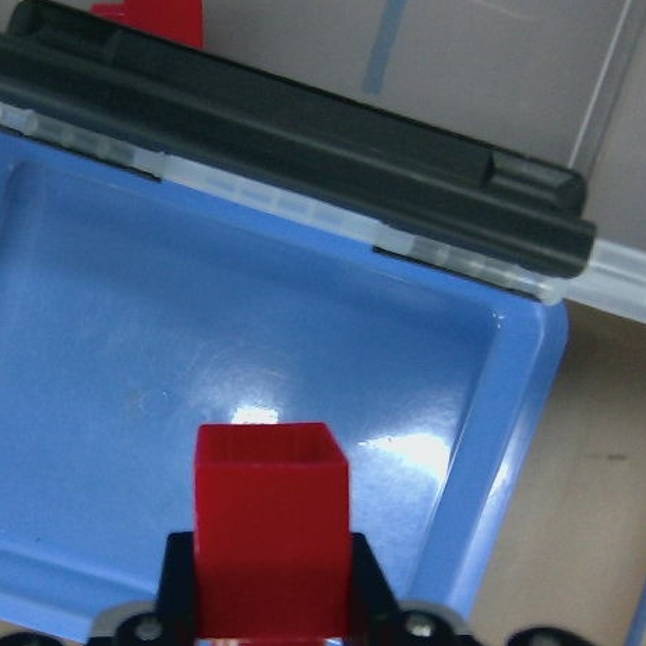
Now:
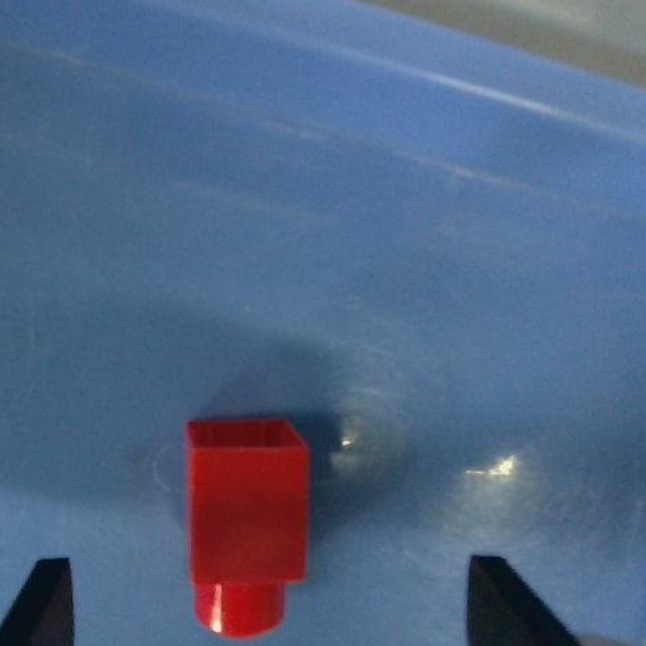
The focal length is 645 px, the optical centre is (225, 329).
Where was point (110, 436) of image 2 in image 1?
[119, 381]
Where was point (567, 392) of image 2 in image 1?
[380, 382]
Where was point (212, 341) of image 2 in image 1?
[177, 335]
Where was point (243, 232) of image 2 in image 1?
[198, 277]
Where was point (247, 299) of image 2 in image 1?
[198, 313]
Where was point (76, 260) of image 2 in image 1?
[107, 286]
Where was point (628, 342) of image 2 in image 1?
[420, 356]
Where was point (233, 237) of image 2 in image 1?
[192, 280]
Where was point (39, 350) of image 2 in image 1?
[85, 332]
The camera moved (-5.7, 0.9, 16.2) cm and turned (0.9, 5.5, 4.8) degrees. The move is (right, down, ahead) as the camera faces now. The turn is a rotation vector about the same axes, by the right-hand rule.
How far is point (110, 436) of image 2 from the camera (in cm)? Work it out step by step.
Match in image 1: (119, 381)
Lens distortion: small
Without the rotation = (119, 381) rotated by (-0.9, -5.5, -4.8) degrees = (59, 404)
Shift in x = 59 - 110 = -51 px
Pixels from centre = 59 - 225 = -166 px
Depth = (focal length × move right - pixels from centre × move ahead) / shift = (645 × (-5.7) - (-166) × 16.2) / (-51) = (-3676.5 - (-2689.2)) / (-51) = -987.3 / (-51) = 19.4 cm
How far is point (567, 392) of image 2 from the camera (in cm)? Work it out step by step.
Match in image 1: (380, 382)
Lens distortion: small
Without the rotation = (380, 382) rotated by (-0.9, -5.5, -4.8) degrees = (320, 381)
Shift in x = 320 - 567 = -247 px
Pixels from centre = 320 - 225 = 95 px
Depth = (focal length × move right - pixels from centre × move ahead) / shift = (645 × (-5.7) - 95 × 16.2) / (-247) = (-3676.5 - 1539) / (-247) = -5215.5 / (-247) = 21.1 cm
